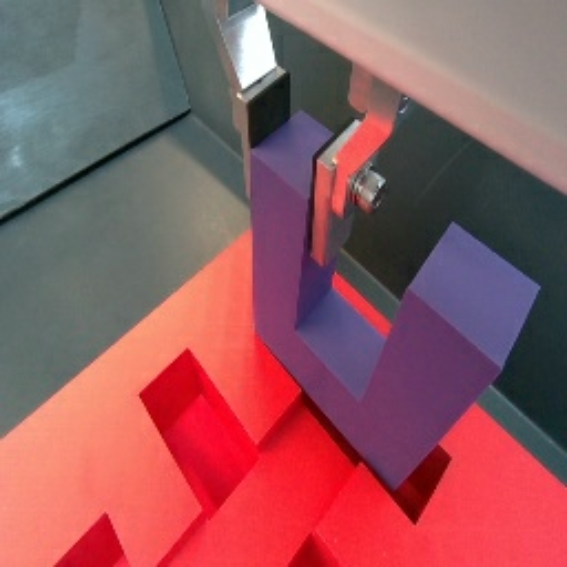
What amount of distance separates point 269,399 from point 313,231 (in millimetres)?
83

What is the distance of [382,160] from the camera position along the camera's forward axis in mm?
267

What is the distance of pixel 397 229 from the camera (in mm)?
272

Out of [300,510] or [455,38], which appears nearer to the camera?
[455,38]

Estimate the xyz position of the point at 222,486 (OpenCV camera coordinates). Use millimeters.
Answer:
(-33, 93, 211)

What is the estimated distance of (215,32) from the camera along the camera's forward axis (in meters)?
0.121

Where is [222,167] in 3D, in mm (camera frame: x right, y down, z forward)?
(-59, -94, 374)

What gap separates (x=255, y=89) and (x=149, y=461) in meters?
0.141

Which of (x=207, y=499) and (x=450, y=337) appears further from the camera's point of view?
(x=207, y=499)

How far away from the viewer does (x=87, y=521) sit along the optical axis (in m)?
0.159

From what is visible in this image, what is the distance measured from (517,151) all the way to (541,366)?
21.6cm

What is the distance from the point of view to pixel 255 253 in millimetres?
172

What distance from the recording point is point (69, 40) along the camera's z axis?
14.39 inches

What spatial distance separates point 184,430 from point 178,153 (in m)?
0.247

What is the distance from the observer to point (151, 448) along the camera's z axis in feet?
0.577

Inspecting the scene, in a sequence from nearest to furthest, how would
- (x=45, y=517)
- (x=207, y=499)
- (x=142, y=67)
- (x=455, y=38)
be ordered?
(x=455, y=38)
(x=45, y=517)
(x=207, y=499)
(x=142, y=67)

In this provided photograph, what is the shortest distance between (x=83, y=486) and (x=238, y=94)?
155 millimetres

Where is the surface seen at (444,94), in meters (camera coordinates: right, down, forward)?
(0.032, -0.027, 0.066)

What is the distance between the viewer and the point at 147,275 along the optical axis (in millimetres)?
301

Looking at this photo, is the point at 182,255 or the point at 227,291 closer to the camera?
the point at 227,291

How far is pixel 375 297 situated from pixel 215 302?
138mm

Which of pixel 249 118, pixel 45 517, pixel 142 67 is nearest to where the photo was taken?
pixel 249 118

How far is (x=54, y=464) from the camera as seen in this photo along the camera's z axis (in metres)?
0.172
